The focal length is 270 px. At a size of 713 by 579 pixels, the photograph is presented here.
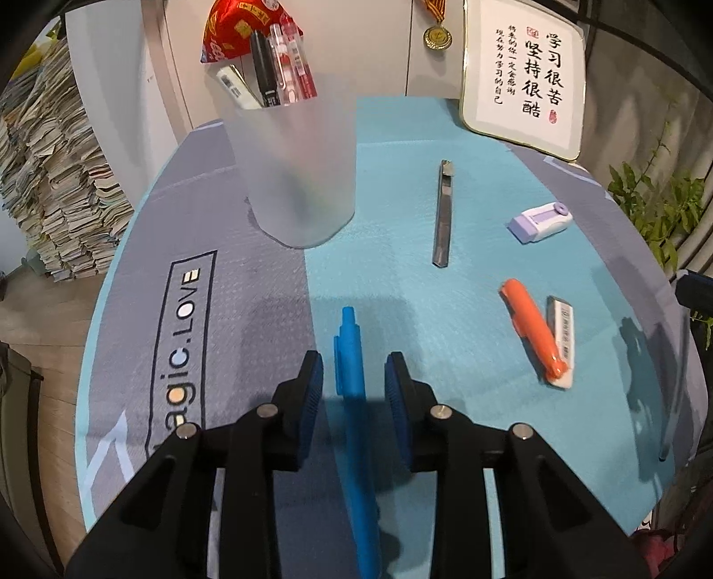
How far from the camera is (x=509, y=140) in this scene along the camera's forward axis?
27.9 centimetres

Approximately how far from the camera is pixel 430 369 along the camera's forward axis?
12.9 centimetres

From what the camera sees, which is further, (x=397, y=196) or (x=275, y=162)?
(x=397, y=196)

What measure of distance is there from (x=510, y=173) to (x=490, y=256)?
136 mm

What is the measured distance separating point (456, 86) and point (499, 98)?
1.165 ft

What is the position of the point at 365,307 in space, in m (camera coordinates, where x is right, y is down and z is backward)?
(0.004, 0.009, -0.150)

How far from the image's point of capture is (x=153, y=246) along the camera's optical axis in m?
0.18

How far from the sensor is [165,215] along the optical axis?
0.647ft

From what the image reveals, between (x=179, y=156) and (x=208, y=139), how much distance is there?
47mm

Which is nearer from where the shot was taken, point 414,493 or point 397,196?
point 414,493

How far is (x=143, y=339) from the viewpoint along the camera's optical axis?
0.13 meters

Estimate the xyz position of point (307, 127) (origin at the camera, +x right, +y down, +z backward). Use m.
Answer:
(-0.023, -0.075, -0.108)

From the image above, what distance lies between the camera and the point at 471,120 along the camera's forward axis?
0.906ft

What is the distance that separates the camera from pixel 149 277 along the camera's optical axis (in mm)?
159

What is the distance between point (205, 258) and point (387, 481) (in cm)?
17.4

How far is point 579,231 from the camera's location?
0.631ft

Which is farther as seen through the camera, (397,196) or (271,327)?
(397,196)

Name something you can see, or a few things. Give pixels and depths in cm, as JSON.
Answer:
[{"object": "blue pen", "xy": [352, 356], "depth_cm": 12.4}, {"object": "white eraser", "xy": [563, 332], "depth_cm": 12.7}, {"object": "grey utility knife", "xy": [444, 214], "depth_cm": 18.8}, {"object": "frosted pen cup", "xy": [297, 174], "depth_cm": 12.8}, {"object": "orange marker", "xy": [530, 323], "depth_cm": 12.9}, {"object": "mat", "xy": [401, 285], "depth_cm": 15.7}]
